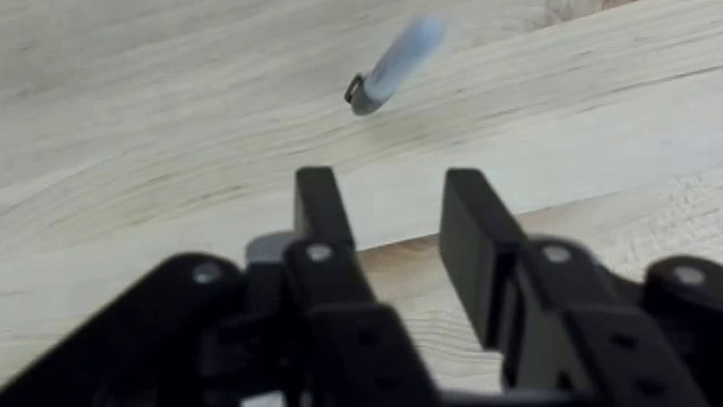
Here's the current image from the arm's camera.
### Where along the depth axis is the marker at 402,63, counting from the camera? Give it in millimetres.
Somewhere near 354 millimetres.

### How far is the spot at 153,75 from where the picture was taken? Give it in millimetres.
I'd say 374 millimetres.

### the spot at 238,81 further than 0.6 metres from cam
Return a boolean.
false

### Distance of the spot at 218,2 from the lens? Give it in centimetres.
It's 35.6 centimetres away.

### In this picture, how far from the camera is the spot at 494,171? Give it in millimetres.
I'd estimate 384 millimetres.

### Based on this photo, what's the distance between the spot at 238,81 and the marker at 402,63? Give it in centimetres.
I'd say 7.9 centimetres.

